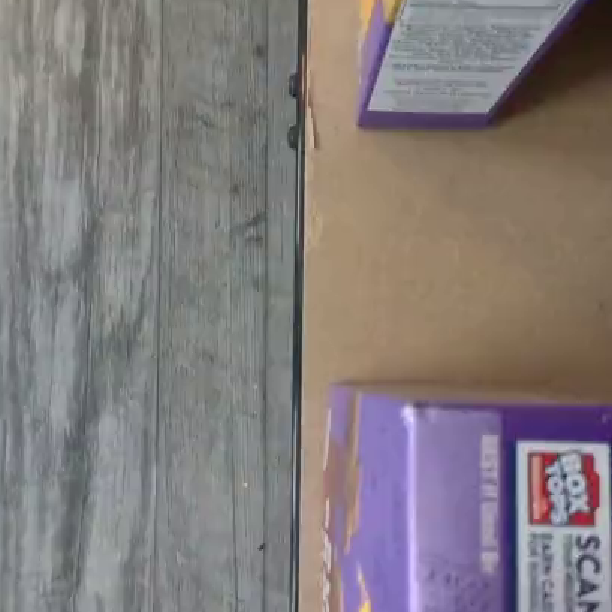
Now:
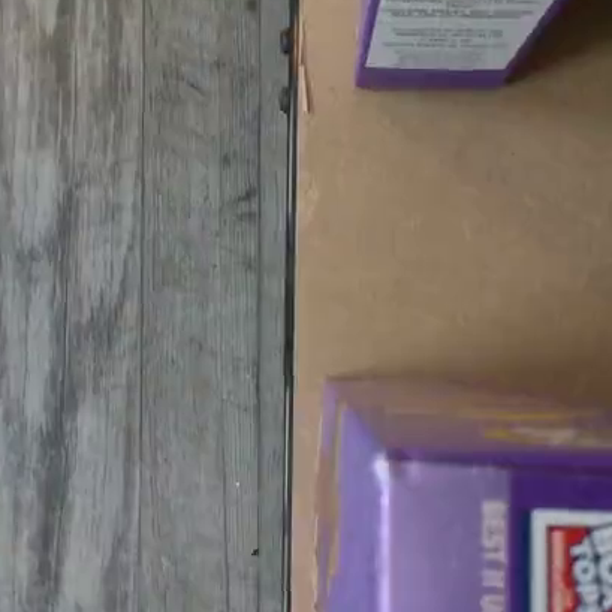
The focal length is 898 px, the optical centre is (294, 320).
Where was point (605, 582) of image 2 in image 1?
[570, 493]
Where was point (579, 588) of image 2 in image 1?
[552, 497]
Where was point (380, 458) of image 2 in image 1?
[408, 407]
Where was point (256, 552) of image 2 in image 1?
[263, 548]
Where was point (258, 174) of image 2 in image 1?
[264, 202]
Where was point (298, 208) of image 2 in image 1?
[306, 233]
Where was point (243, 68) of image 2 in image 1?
[251, 107]
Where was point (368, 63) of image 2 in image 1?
[370, 107]
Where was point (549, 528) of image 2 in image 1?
[529, 455]
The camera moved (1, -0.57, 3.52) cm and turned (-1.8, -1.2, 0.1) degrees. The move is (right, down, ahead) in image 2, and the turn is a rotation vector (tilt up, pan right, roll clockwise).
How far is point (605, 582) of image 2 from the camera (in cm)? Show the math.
In image 1: (570, 493)
Lens distortion: small
Without the rotation = (570, 493) rotated by (1.8, 1.2, -0.1) degrees = (589, 464)
Parallax in y = 464 - 582 = -118 px
Pixels from centre = 464 - 320 = 144 px
Depth = (focal length * move down - pixels from centre * move ahead) / parallax = (898 * (-0.57) - 144 * 3.52) / (-118) = (-511.86 - 506.88) / (-118) = -1018.74 / (-118) = 8.6 cm
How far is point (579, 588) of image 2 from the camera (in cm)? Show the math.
In image 1: (552, 497)
Lens distortion: small
Without the rotation = (552, 497) rotated by (1.8, 1.2, -0.1) degrees = (571, 468)
Parallax in y = 468 - 588 = -120 px
Pixels from centre = 468 - 320 = 148 px
Depth = (focal length * move down - pixels from centre * move ahead) / parallax = (898 * (-0.57) - 148 * 3.52) / (-120) = (-511.86 - 520.96) / (-120) = -1032.82 / (-120) = 8.6 cm
